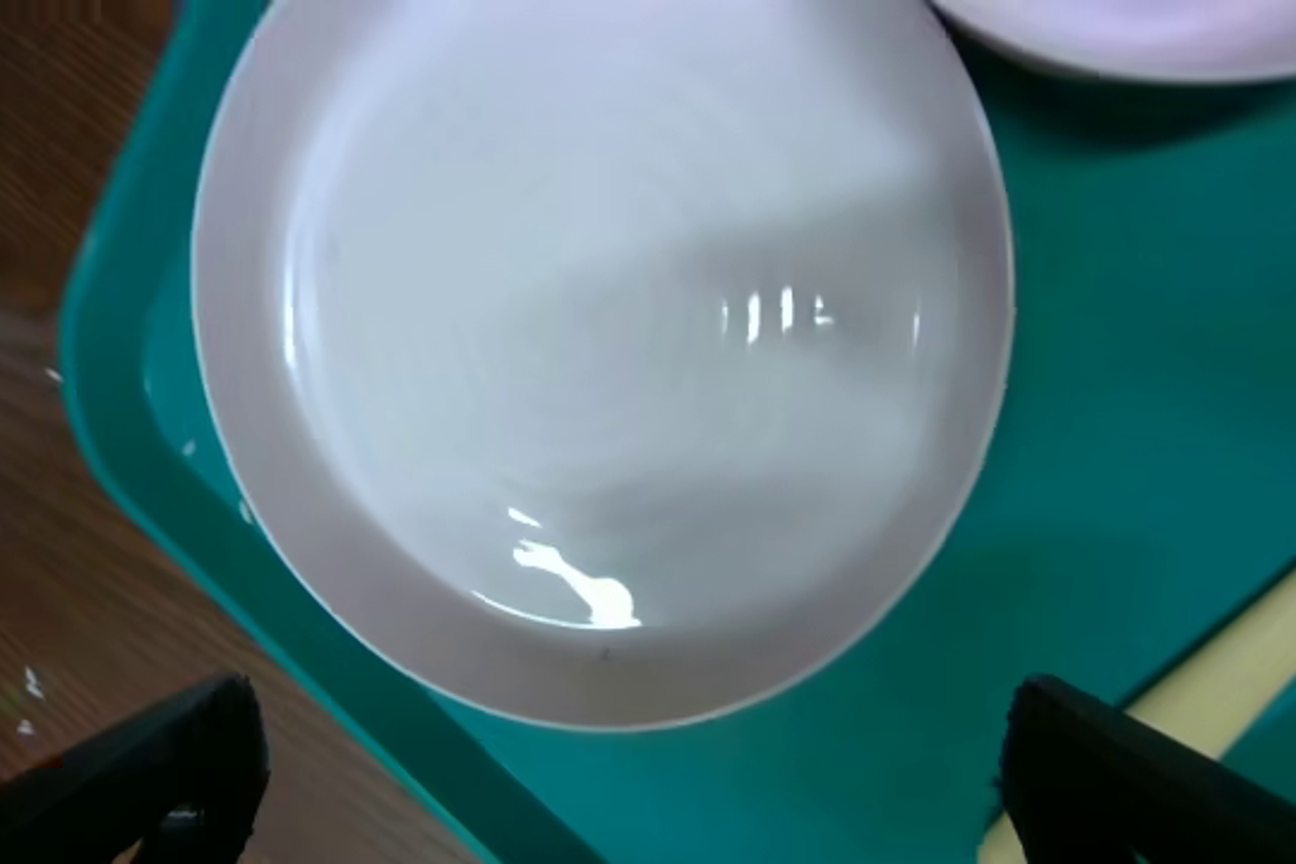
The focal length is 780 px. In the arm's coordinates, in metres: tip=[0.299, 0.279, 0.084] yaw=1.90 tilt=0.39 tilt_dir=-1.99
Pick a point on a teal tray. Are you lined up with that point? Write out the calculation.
Teal tray: at (1210, 200)
Spot straight below the gripper: (744, 520)
Offset right in the image ≈ 0.084 m
Offset up in the image ≈ 0.070 m
Image right, in the arm's axes = (cos(yaw), sin(yaw)) = (cos(1.90), sin(1.90)) = (-0.323, 0.946)
Image up, in the arm's axes = (-sin(yaw), cos(yaw)) = (-0.946, -0.323)
Move = offset right × image right + offset up × image up = 0.084 × (-0.323, 0.946) + 0.070 × (-0.946, -0.323) = (-0.093, 0.057) m
Goal = tip + move = (0.299, 0.279) + (-0.093, 0.057) = (0.206, 0.336) m
Length of the move = √((-0.093)² + 0.057²) = 0.109 m
Lined up (within 0.02 m)? 0.109 ≥ 0.02, so no
